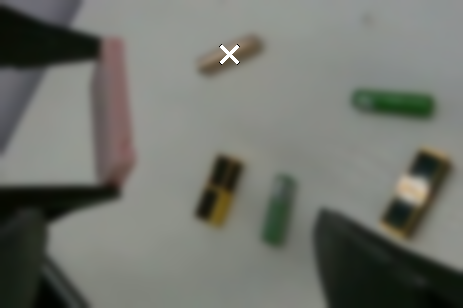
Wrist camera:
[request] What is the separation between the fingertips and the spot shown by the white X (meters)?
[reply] 0.439
